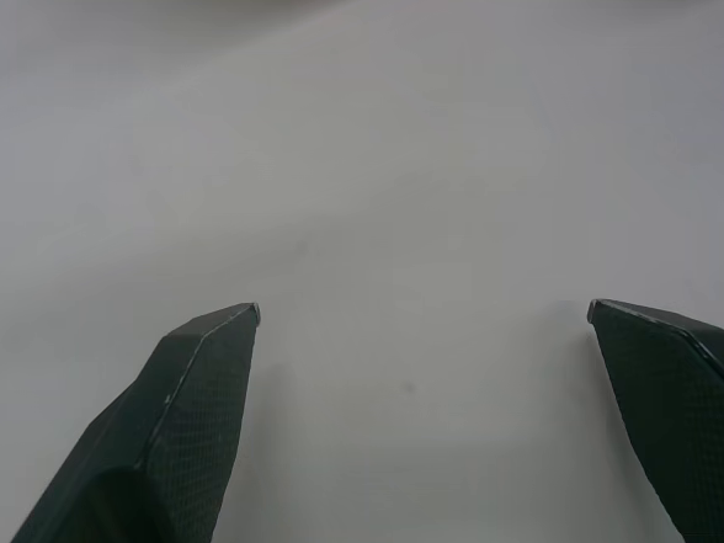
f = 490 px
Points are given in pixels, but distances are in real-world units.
> Give me the direct distance from point 541,493 to point 184,331.
0.071m
> Which one is deeper in the image, point 342,411 or point 184,331?
point 342,411
> I'd like the distance from the camera to point 541,493.
0.090m
> Which would the camera see as farther away: point 186,379 or point 341,404?
point 341,404
> How far back from the lens is point 307,475?
0.100m
